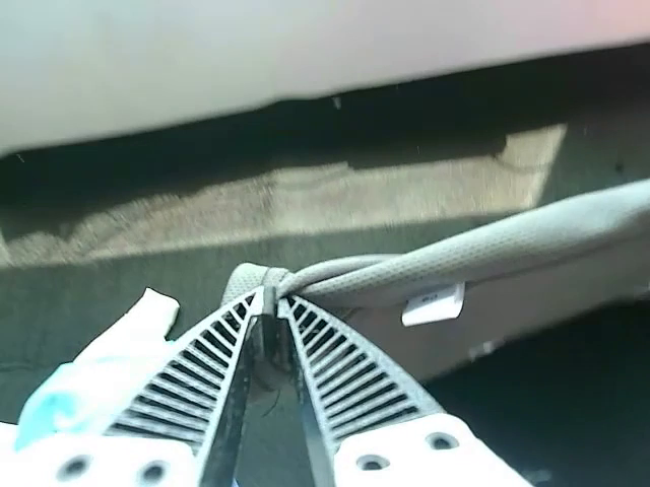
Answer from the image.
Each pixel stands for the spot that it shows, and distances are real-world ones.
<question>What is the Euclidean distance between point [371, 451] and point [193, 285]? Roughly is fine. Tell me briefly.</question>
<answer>Close to 18 inches.</answer>
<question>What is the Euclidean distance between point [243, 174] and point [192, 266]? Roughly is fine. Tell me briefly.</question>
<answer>Close to 5 inches.</answer>
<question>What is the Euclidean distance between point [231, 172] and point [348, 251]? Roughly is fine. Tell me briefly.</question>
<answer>Close to 8 inches.</answer>
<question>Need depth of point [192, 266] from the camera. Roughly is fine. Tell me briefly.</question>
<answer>Somewhere near 20 inches.</answer>
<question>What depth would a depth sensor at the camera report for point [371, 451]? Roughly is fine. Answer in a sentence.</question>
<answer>It's roughly 3 inches from the lens.</answer>
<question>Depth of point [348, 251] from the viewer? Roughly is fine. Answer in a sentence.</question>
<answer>I'd estimate 19 inches.</answer>
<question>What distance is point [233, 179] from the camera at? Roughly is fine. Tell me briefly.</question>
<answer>Depth: 22 inches.</answer>
